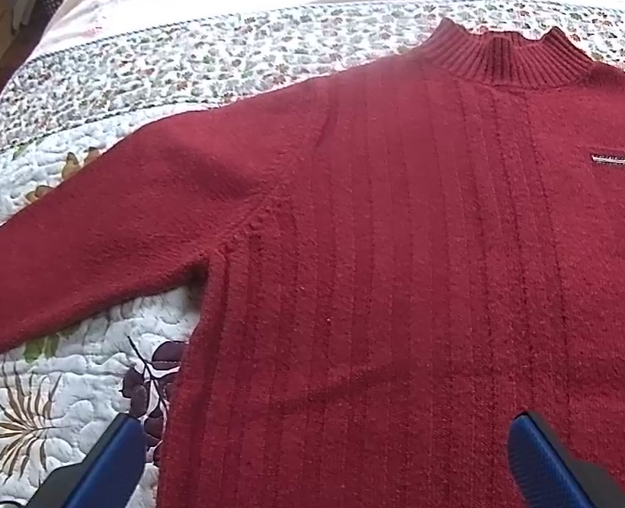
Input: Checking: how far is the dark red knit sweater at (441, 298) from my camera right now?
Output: about 27.4 centimeters
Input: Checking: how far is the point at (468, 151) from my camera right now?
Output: about 33.0 centimeters
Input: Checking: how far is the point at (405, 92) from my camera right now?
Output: about 37.0 centimeters
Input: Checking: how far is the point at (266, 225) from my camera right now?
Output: about 32.0 centimeters
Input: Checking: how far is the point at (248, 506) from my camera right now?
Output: about 22.7 centimeters
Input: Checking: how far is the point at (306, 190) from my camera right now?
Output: about 33.4 centimeters
